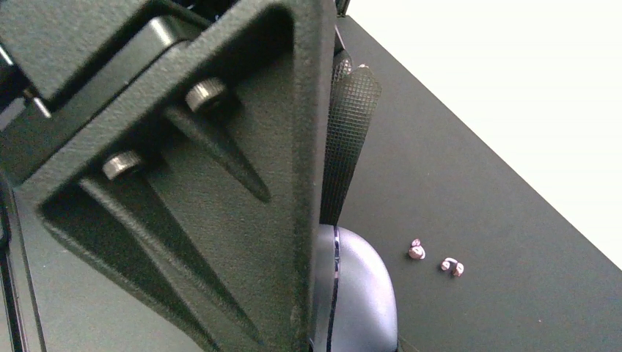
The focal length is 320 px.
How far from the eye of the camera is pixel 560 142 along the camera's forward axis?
0.544m

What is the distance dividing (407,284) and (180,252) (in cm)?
38.3

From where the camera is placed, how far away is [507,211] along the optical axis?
52.5cm

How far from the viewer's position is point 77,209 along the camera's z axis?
0.063 meters

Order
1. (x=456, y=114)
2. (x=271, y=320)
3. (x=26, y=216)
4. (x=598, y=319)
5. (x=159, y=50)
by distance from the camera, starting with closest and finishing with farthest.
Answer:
(x=159, y=50), (x=271, y=320), (x=26, y=216), (x=598, y=319), (x=456, y=114)

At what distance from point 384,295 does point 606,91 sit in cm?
60.3

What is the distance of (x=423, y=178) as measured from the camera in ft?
1.704

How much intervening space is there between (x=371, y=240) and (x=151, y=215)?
38.3cm

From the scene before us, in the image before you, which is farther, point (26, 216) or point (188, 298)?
point (26, 216)

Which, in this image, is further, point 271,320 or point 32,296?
point 32,296

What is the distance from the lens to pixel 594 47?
47.2cm

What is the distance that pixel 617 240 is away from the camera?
0.521m

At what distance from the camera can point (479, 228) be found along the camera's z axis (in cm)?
48.6

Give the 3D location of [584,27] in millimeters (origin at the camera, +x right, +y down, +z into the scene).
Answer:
(417, -226, 474)

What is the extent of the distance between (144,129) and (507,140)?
70.0 centimetres

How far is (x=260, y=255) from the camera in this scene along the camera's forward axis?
0.227 ft

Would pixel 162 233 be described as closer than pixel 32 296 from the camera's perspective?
Yes

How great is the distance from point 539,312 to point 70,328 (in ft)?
1.795

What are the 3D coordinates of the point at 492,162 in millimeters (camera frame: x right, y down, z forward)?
(350, -28, 596)

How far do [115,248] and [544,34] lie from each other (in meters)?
0.670

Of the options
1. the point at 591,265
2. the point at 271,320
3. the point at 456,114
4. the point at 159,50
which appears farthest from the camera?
the point at 456,114

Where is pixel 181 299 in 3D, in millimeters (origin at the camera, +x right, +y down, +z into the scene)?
(-28, 27, 71)

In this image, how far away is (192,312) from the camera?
0.071m
